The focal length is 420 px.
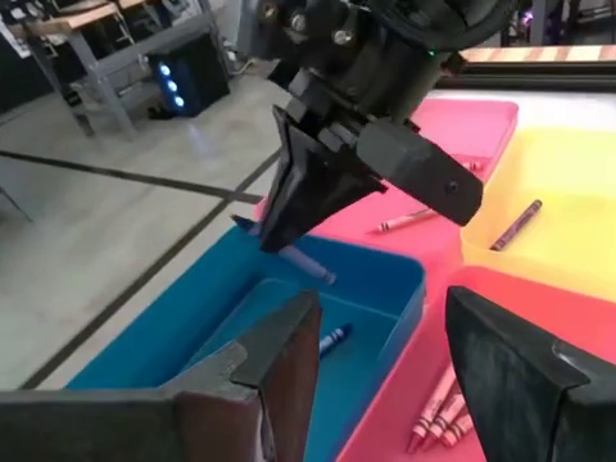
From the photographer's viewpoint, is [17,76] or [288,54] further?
[17,76]

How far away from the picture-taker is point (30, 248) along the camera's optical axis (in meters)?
2.190

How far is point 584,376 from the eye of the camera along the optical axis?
5.8 centimetres

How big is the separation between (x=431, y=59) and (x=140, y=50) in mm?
3087

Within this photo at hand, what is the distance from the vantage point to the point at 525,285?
25.6 cm

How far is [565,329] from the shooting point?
256mm

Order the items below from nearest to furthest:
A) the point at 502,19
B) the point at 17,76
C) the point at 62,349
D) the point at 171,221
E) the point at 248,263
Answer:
the point at 502,19, the point at 248,263, the point at 62,349, the point at 171,221, the point at 17,76

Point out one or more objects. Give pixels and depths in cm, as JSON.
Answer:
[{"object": "pink tray", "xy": [403, 221], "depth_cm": 43.7}, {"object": "yellow tray", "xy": [517, 225], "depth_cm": 38.2}]

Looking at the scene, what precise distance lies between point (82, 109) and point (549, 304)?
3840mm

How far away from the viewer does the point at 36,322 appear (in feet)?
5.510

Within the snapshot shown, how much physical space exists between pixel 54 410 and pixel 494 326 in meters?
0.071

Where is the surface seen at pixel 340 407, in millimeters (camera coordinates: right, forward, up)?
(24, 301, -129)

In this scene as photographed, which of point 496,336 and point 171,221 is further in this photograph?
point 171,221

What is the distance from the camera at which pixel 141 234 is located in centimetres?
202.3

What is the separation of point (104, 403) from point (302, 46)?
0.169 meters

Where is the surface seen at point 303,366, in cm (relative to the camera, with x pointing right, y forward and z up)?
(-0.1, 8.3, -2.7)

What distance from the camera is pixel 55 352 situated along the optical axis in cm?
151.1

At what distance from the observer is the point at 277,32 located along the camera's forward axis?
170mm
